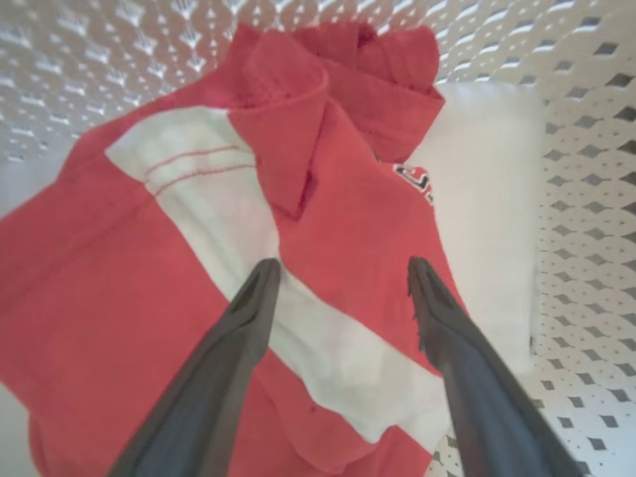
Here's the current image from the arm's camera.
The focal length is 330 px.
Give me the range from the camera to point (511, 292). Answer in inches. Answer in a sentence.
Its depth is about 6.7 in.
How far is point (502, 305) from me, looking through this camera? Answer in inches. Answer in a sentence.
Point (502, 305) sits about 6.8 in away.
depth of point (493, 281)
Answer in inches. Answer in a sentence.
Point (493, 281) sits about 6.6 in away.
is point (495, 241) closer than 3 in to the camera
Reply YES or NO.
NO
